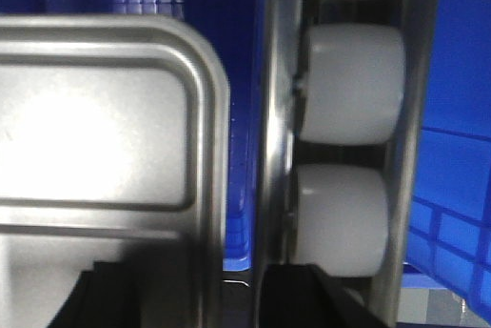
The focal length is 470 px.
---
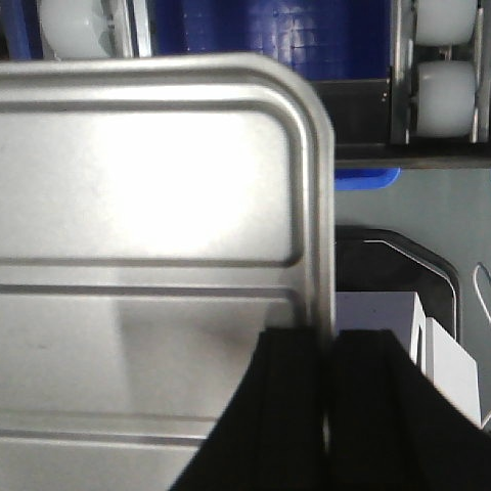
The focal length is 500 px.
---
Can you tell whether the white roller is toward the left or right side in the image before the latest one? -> Right.
